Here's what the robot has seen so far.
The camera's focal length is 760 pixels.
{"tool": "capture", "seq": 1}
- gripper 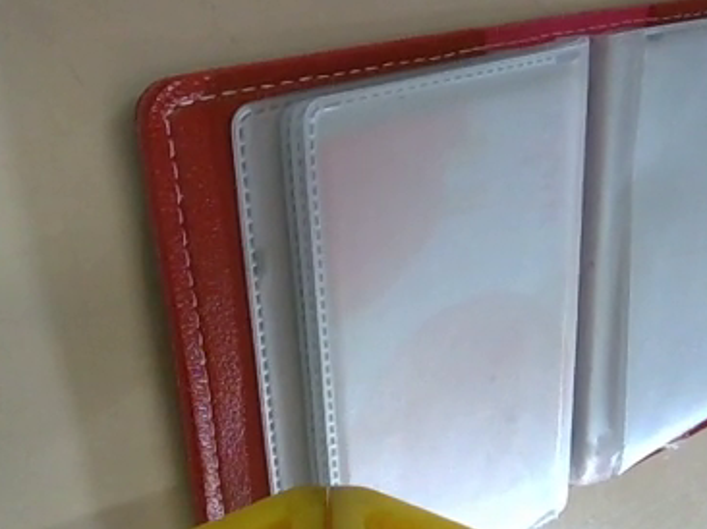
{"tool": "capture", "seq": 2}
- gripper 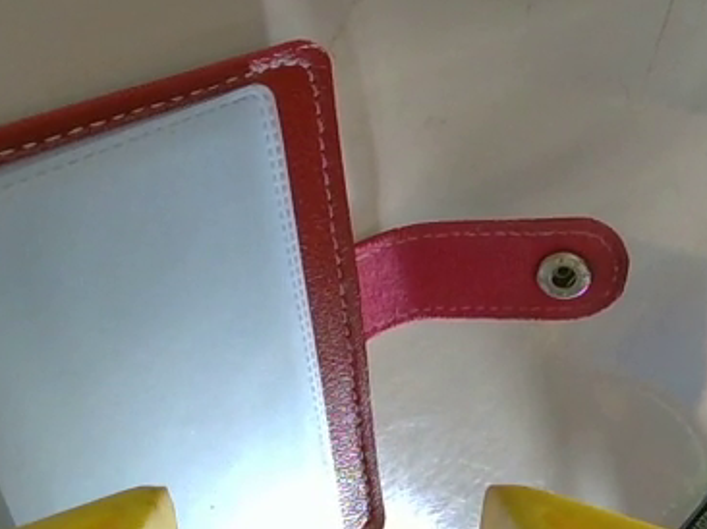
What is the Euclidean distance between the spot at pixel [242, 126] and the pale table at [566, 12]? That's roughly 9.3 cm.
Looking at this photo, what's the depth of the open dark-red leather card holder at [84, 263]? Looks like 9.1 cm.
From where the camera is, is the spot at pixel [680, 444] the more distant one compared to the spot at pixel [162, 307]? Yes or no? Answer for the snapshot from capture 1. yes
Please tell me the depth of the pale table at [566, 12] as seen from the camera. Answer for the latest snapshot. Somewhere near 16.3 cm.
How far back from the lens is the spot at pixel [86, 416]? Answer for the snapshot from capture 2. Approximately 9.7 cm.
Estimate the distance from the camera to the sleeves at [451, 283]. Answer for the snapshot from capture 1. 12.1 cm, roughly.
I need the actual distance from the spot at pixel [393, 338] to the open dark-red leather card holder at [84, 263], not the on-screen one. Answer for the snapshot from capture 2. It comes to 7.6 cm.
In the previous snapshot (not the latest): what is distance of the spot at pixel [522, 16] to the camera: Depth: 12.6 cm.
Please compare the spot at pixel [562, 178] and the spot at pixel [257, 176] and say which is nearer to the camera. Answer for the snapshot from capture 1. It looks like the spot at pixel [257, 176] is nearer.
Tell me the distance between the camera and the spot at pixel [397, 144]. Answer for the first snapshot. Maybe 10.7 cm.
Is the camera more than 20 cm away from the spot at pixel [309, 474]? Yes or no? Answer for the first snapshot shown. no
